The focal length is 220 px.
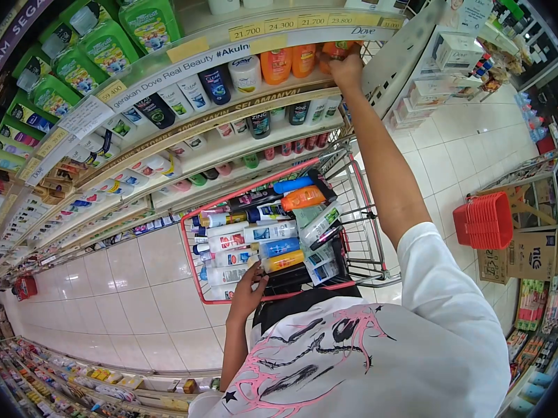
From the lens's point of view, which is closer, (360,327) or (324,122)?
(360,327)

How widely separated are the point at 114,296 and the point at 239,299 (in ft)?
6.17

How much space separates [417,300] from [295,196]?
0.54 meters

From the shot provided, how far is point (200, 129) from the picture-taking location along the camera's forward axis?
0.46 meters

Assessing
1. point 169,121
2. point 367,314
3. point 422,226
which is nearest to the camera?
point 422,226

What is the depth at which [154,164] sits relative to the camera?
0.56 metres

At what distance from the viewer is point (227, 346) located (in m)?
0.41

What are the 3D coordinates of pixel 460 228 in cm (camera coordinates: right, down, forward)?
(175.0, 19.6, 150.7)

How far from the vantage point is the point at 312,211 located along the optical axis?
0.68 m

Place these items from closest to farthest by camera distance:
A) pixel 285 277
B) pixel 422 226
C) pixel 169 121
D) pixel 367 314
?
pixel 422 226
pixel 367 314
pixel 169 121
pixel 285 277

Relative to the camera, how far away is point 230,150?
0.72 meters

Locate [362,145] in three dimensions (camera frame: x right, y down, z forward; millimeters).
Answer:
(144, -108, 335)

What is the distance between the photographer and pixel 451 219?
151.8cm

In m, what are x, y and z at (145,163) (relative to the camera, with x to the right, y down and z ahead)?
(-0.407, -0.139, 0.550)

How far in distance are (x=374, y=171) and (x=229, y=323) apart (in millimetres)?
440

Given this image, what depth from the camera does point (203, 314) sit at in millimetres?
1410

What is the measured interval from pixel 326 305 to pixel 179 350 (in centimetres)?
170.3

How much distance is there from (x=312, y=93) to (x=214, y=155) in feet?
1.37

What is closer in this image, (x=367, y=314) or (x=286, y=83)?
(x=367, y=314)

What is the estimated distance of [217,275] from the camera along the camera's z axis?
61.3 centimetres

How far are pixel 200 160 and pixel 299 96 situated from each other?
0.43 metres

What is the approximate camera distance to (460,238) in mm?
1478
